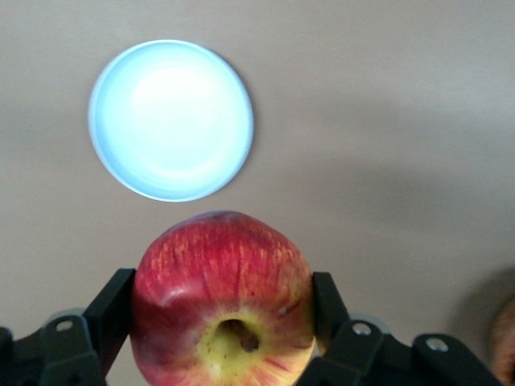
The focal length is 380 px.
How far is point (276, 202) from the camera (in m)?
0.50
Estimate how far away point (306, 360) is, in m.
0.13
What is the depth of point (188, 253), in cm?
12.8
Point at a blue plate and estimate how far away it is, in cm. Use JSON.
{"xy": [172, 113], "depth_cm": 47.2}
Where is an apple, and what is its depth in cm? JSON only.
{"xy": [223, 304], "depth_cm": 12.0}
